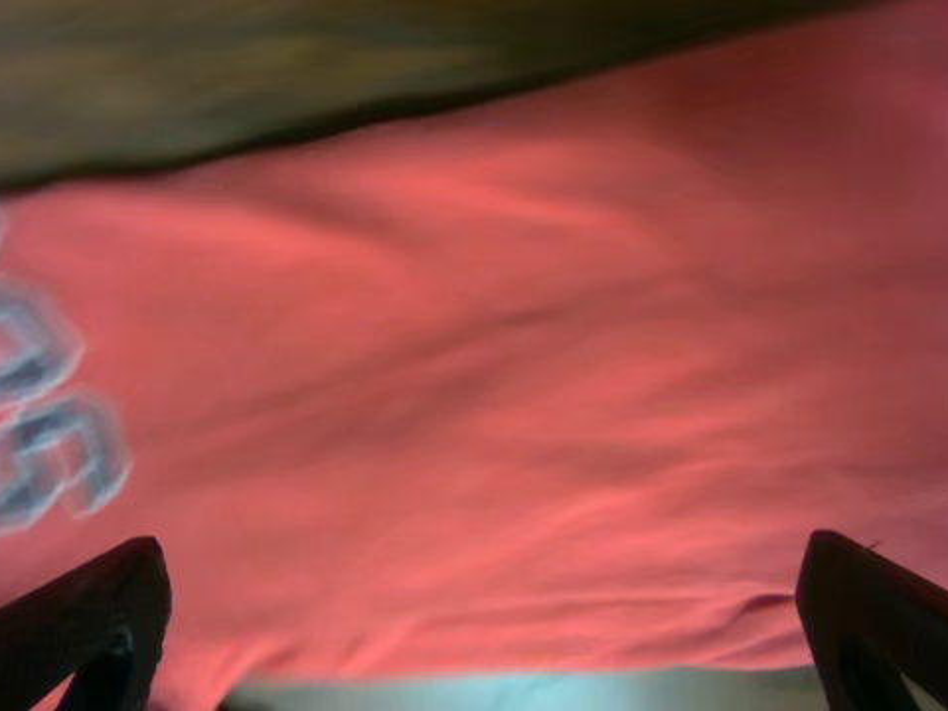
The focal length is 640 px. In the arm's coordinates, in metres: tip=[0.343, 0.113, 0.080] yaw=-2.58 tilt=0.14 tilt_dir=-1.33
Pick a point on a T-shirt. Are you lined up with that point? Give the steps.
T-shirt: pixel (480, 364)
Spot straight below the gripper: (465, 380)
Error right in the image ≈ 0.005 m
Error up in the image ≈ 0.005 m
Image right, in the arm's axes = (cos(yaw), sin(yaw)) = (cos(-2.58), sin(-2.58)) = (-0.846, -0.533)
Image up, in the arm's axes = (-sin(yaw), cos(yaw)) = (0.533, -0.846)
Move = error right · image right + error up · image up = 0.005 · (-0.846, -0.533) + 0.005 · (0.533, -0.846) = (-0.002, -0.007) m
Goal = tip + move = (0.343, 0.113) + (-0.002, -0.007) = (0.341, 0.106) m
Length of the move = √((-0.002)² + (-0.007)²) = 0.007 m
Lined up (within 0.02 m)? 0.007 < 0.02, so yes
